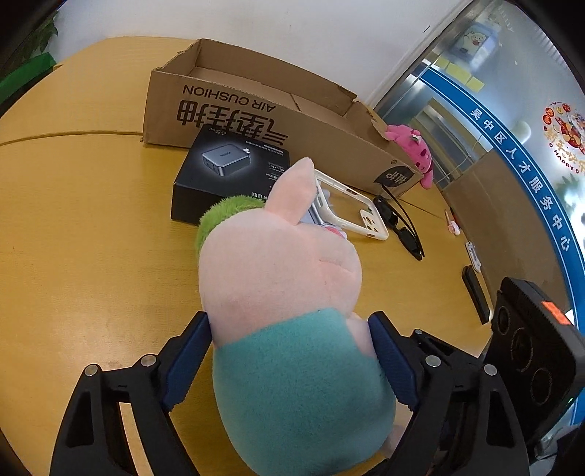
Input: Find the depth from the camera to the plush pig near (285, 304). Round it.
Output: 10 cm
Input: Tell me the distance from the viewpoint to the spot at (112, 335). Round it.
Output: 11 cm
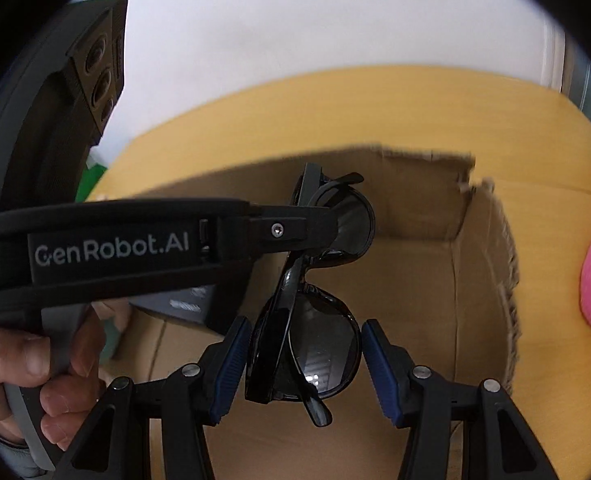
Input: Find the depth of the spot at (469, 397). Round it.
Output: 6 cm
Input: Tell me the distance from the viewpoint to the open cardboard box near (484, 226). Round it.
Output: 12 cm
